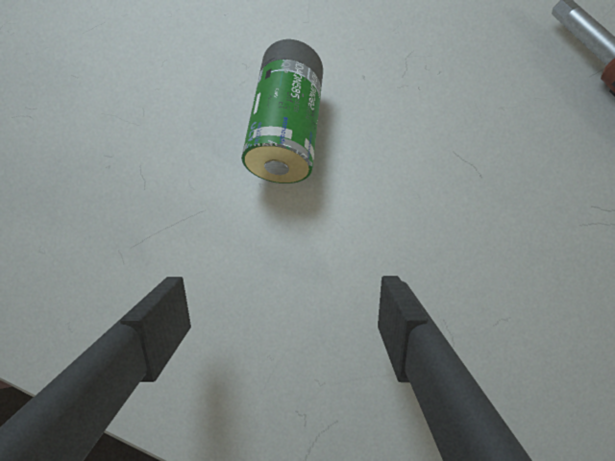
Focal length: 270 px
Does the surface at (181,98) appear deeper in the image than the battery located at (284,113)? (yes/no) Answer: Yes
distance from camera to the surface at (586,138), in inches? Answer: 4.9 inches
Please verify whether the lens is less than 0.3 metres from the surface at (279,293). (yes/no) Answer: Yes
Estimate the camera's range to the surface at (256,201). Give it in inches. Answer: 5.4 inches
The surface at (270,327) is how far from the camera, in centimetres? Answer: 11.5 centimetres
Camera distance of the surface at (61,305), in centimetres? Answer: 13.2 centimetres
